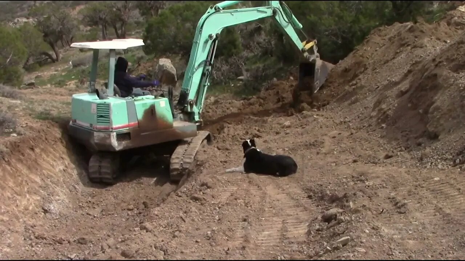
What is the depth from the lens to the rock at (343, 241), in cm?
537.9
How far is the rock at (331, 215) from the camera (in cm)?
626.2
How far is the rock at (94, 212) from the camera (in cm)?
810.9
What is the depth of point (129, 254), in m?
5.42
